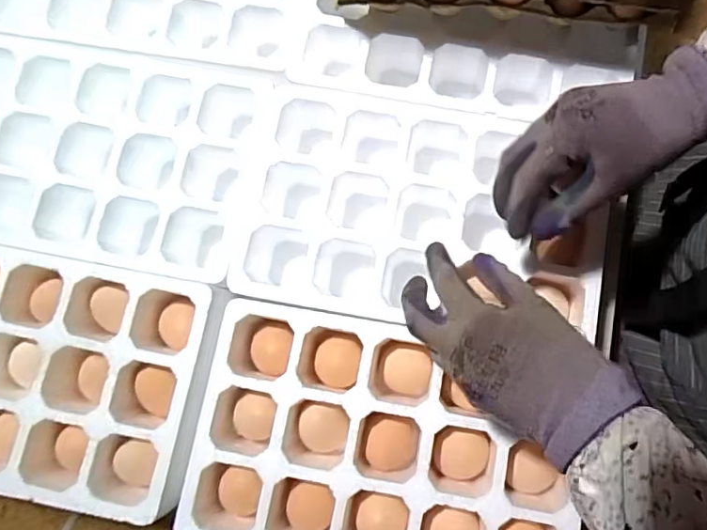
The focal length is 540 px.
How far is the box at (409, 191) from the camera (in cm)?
47.4
